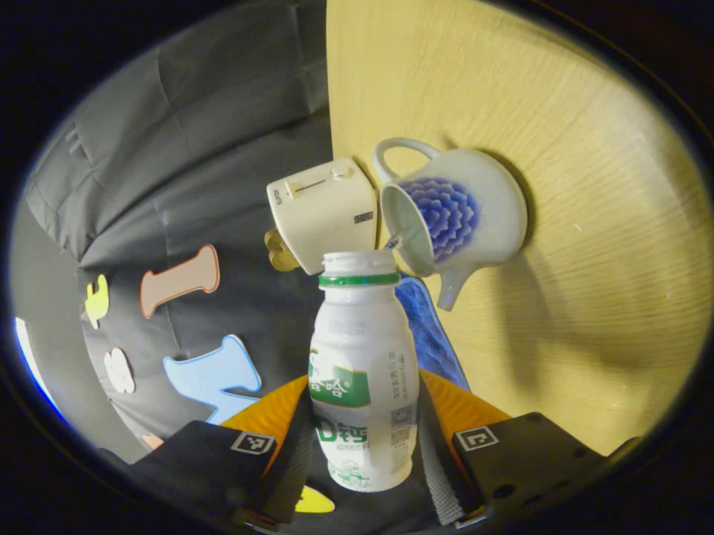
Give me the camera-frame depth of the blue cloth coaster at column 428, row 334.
15.0 in.
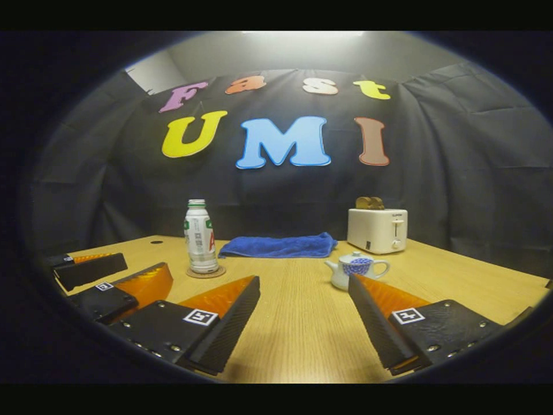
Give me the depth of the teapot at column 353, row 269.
10.1 in.
